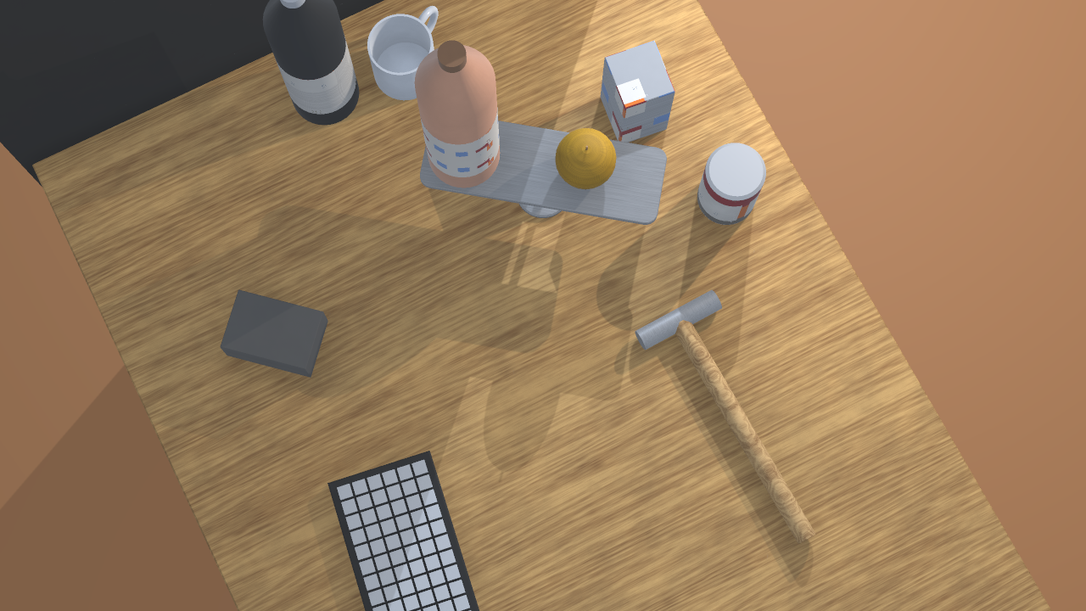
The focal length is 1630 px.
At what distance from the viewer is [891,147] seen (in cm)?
302.5

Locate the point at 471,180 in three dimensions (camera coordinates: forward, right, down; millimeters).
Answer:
(1953, -86, -150)

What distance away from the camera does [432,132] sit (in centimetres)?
181.9

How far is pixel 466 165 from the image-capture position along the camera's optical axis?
1896 millimetres

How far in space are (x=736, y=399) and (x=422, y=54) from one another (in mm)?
606

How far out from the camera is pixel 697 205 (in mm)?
2082

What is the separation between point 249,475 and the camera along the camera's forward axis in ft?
6.54

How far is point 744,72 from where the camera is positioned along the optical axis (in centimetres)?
306.0

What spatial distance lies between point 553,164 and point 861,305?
0.43 m

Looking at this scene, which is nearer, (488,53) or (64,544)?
(488,53)

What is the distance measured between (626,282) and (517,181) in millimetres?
199

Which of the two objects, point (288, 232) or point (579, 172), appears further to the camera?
point (288, 232)

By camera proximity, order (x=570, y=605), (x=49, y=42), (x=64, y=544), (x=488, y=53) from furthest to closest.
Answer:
(x=64, y=544) → (x=488, y=53) → (x=570, y=605) → (x=49, y=42)

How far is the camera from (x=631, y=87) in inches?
77.86

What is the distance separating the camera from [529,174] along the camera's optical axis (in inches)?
78.03

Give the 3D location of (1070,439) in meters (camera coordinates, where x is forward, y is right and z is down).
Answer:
(2.894, 0.938, 0.238)

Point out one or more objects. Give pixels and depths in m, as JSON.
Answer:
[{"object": "box", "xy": [636, 92], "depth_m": 1.976}, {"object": "bottle", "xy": [459, 114], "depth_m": 1.746}]

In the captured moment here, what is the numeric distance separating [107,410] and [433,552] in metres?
1.15
